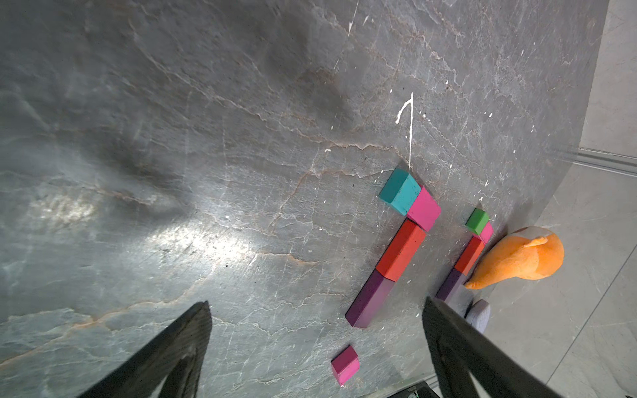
Input: Please tell me the depth of pixel (316, 301) as seen from the camera. [cm]
Output: approximately 20.2 centimeters
Input: Which object, pixel (437, 324) or pixel (260, 169), has more distance to the camera?
Output: pixel (260, 169)
Input: Is pixel (474, 283) located more distant from the camera compared to pixel (555, 342)?
Output: no
Input: Under 20 centimeters from the camera, pixel (582, 307)?
Output: no
Input: What depth does the camera see pixel (557, 320) at in cm?
Output: approximately 59.8 centimeters
Input: What is the distance between pixel (557, 320) and pixel (260, 169), measured point to point in cm?
Output: approximately 89.1 centimeters
